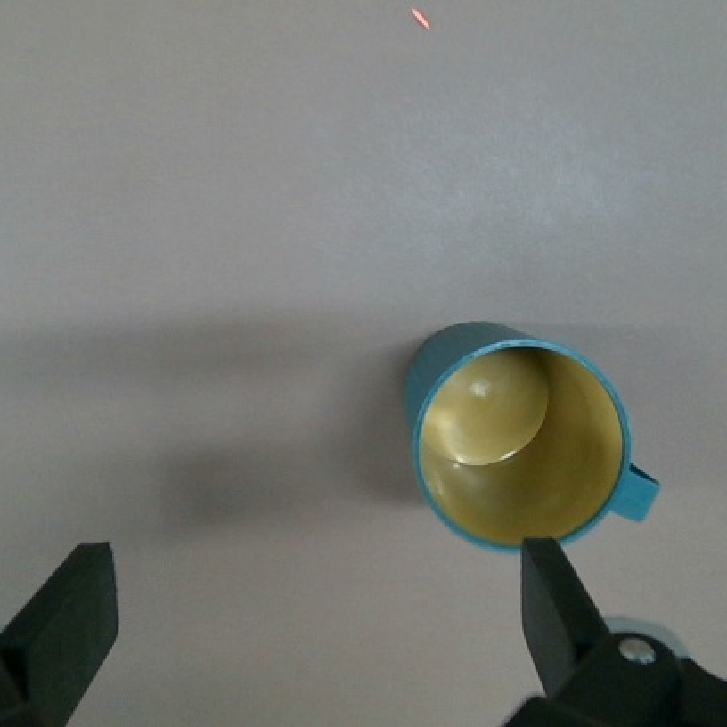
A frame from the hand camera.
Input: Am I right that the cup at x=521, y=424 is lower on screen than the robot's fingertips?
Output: No.
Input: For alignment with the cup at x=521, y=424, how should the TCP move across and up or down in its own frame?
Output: It's 9.3 centimeters right and 2.5 centimeters down in the gripper's frame.
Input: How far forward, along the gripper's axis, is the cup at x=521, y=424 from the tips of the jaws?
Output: 18.6 centimeters in the pointing direction.
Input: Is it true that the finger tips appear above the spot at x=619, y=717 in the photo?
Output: Yes.
